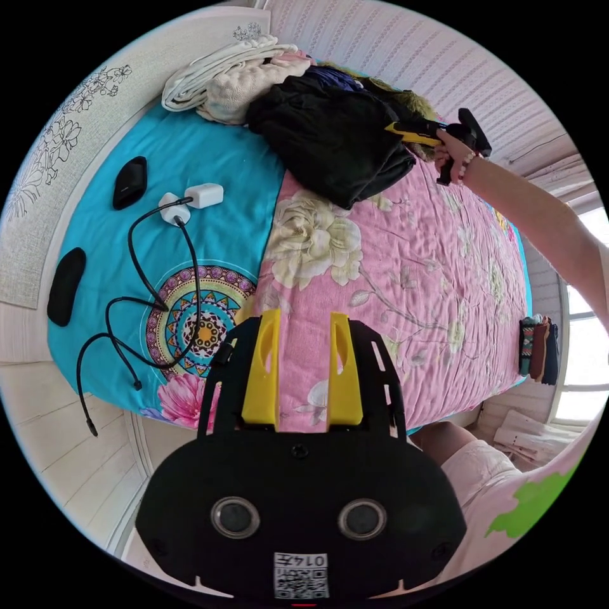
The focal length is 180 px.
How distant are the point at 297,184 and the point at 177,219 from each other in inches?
9.96

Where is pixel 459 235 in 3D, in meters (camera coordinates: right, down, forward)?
(0.557, -0.273, 0.469)

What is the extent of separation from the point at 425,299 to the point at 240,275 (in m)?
0.405

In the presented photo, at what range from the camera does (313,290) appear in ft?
0.972

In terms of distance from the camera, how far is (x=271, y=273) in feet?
0.945

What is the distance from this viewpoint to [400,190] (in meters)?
0.398

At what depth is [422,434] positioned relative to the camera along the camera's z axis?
0.664 meters

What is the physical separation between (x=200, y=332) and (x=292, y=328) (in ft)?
0.495

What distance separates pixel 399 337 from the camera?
338 millimetres

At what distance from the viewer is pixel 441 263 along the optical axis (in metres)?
0.410

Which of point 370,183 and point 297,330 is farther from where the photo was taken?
point 370,183

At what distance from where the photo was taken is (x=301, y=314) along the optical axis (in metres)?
0.287

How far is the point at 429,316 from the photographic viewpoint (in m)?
0.369

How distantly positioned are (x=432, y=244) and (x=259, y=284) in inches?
18.69

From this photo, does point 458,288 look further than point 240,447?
Yes

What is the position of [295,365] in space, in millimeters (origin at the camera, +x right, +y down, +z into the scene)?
(-17, 89, 284)

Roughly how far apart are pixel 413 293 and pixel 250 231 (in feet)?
1.206

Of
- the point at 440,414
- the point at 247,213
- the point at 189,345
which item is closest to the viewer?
the point at 189,345

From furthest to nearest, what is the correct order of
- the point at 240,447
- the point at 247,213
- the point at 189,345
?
1. the point at 247,213
2. the point at 189,345
3. the point at 240,447

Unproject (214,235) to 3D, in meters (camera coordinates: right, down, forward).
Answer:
(-0.166, -0.135, 0.279)

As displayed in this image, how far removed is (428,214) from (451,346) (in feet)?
1.301

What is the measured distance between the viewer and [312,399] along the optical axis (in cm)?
29.2

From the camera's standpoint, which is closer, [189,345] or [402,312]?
[189,345]
